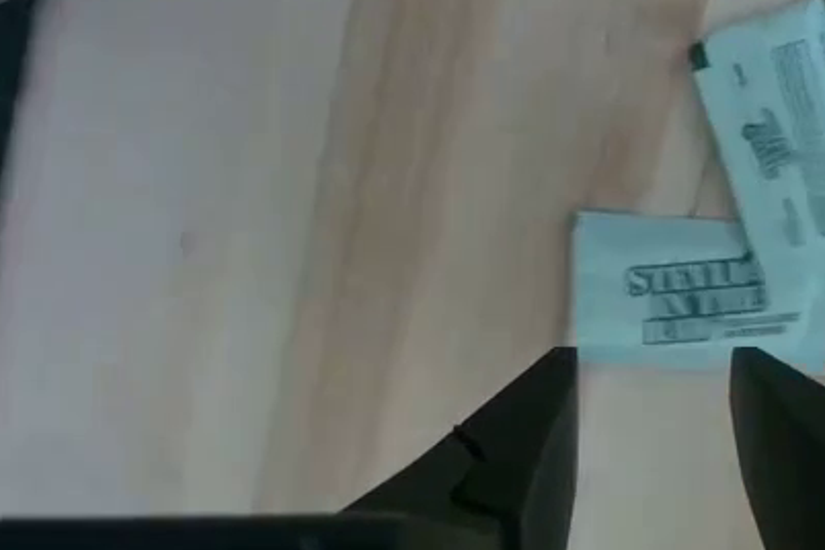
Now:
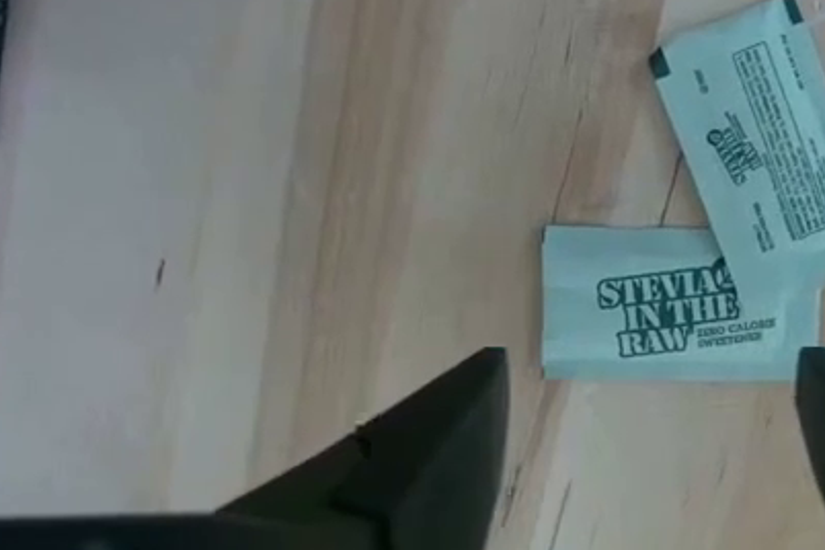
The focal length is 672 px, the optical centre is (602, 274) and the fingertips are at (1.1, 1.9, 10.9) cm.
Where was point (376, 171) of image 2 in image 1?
[411, 152]
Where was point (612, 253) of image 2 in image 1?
[642, 241]
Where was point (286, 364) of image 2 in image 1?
[309, 348]
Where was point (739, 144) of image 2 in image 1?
[774, 140]
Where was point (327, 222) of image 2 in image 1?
[358, 203]
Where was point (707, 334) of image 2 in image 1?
[732, 325]
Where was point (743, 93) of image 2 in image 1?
[780, 89]
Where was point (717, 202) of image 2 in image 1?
[749, 195]
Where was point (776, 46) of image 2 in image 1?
[815, 44]
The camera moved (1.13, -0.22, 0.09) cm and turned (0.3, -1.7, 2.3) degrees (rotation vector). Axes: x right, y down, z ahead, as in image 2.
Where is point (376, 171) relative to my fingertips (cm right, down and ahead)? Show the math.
Same point in image 1: (411, 152)
Lens distortion: small
With the camera's turn undone = (411, 152) rotated by (-0.3, 1.7, -2.3) degrees = (428, 164)
Parallax in x = 428 − 376 = 52 px
Pixels from centre = 428 − 602 = -174 px
Depth = (focal length × move right − pixels from centre × move ahead) ÷ parallax = (672 × 1.13 − (-174) × 0.09) ÷ 52 = (759.36 − (-15.66)) ÷ 52 = 775.02 ÷ 52 = 14.9 cm
Right of the camera = (x − centre x) × depth ÷ focal length = (376 − 602) × 14.9 ÷ 672 = -5.0 cm
Down from the camera = (y − centre y) × depth ÷ focal length = (171 − 274) × 14.9 ÷ 672 = -2.3 cm
From the fingertips = (right, down, depth) − fingertips = (-5.0, -2.3, 14.9) − (1.1, 1.9, 10.9) = (-6.1, -4.2, 4.0) cm
Between the fingers? no
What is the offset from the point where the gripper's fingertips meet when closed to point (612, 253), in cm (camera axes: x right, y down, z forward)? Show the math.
Same point in image 1: (642, 241)
Lens distortion: small
With the camera's turn undone = (642, 241) rotated by (-0.3, 1.7, -2.3) degrees = (661, 242)
Parallax in x = 661 − 612 = 49 px
Pixels from centre = 661 − 602 = 59 px
Depth = (focal length × move right − pixels from centre × move ahead) ÷ parallax = (672 × 1.13 − 59 × 0.09) ÷ 49 = (759.36 − 5.31) ÷ 49 = 754.05 ÷ 49 = 15.4 cm
Right of the camera = (x − centre x) × depth ÷ focal length = (612 − 602) × 15.4 ÷ 672 = 0.2 cm
Down from the camera = (y − centre y) × depth ÷ focal length = (253 − 274) × 15.4 ÷ 672 = -0.5 cm
From the fingertips = (right, down, depth) − fingertips = (0.2, -0.5, 15.4) − (1.1, 1.9, 10.9) = (-0.9, -2.4, 4.5) cm
Between the fingers? no
